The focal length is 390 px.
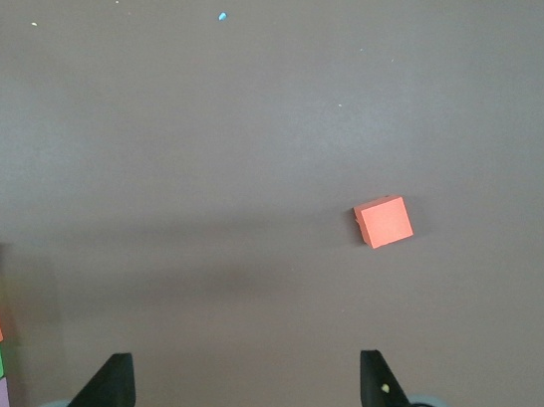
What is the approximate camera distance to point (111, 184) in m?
0.62

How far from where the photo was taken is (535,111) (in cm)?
58.8

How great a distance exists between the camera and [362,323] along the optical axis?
63.0 cm

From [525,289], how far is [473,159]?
23.0 centimetres

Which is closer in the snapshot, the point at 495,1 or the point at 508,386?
the point at 495,1

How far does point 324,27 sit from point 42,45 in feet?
1.42

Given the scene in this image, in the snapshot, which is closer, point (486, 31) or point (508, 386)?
point (486, 31)

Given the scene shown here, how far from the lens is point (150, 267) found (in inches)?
24.82

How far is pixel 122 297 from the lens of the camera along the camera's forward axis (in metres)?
0.64

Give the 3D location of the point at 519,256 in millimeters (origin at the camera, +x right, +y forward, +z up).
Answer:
(397, 609, -85)

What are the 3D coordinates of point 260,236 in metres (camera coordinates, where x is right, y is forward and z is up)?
(-0.018, 0.621, -0.053)

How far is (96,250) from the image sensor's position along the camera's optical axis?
63.0cm

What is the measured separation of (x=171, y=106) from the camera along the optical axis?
1.985ft

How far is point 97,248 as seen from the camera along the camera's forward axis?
0.63 meters

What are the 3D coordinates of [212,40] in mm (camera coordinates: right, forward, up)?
(-90, 594, 249)

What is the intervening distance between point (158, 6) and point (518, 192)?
62.6cm

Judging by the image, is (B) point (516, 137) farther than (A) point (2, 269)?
No

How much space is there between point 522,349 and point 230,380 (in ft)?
1.61

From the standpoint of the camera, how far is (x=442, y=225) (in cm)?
60.9

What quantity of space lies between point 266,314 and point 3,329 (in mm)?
453

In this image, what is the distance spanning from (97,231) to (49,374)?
0.27m
